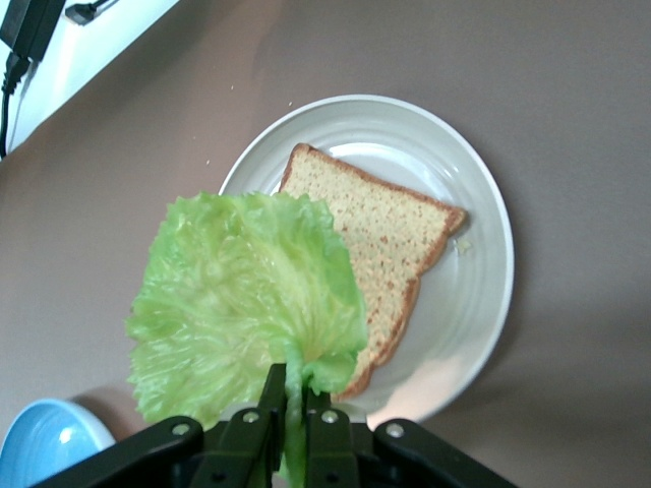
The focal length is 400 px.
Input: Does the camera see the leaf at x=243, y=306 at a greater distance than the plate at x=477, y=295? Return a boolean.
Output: False
